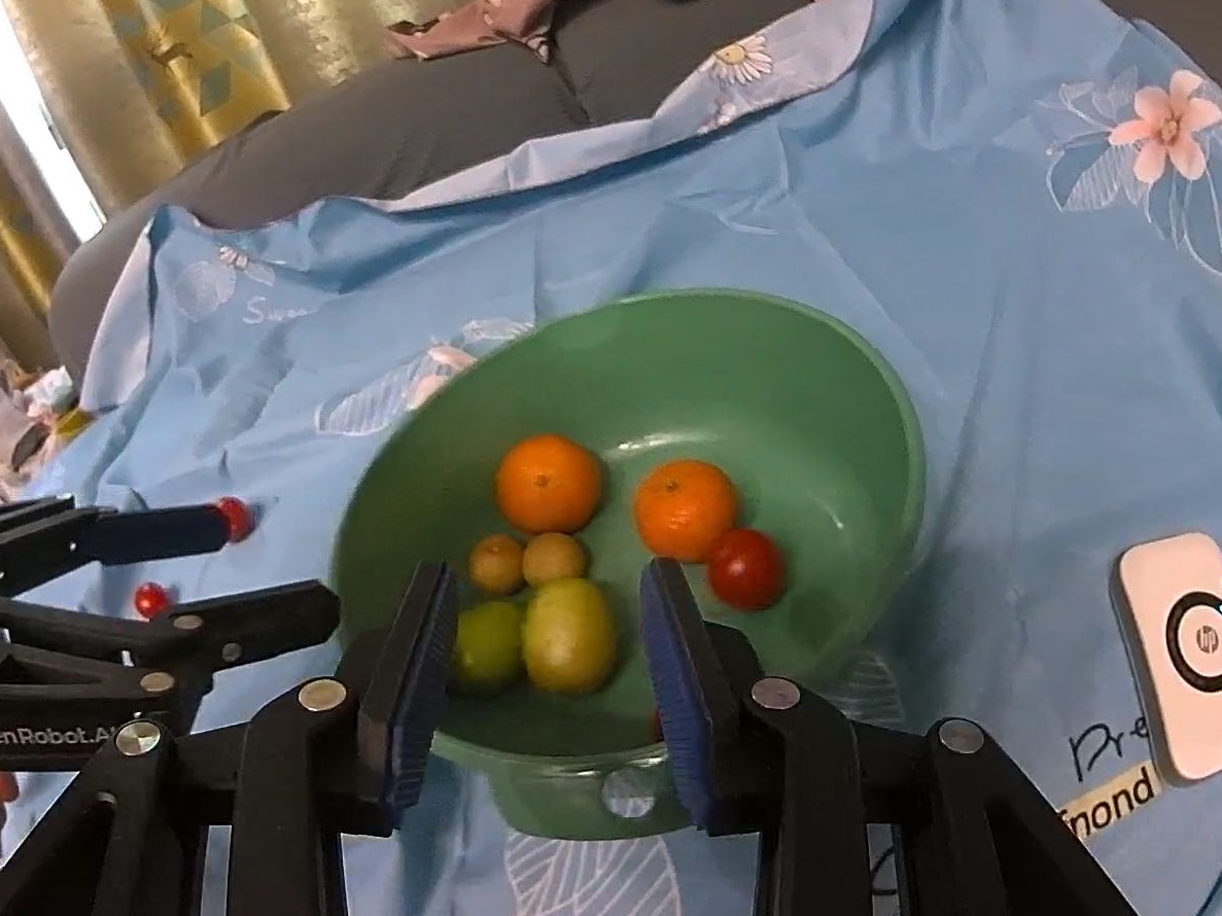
Since the yellow-green fruit at [570, 641] won't move, the round green plastic bowl at [760, 386] must go to the left in the image to meet it.
Along the image's vertical axis, the yellow-green fruit at [570, 641] is displaced from the round green plastic bowl at [760, 386] in this direction: down.
In image terms, the vertical direction the small red tomato at [742, 567] must move to reach the round green plastic bowl at [760, 386] is up.
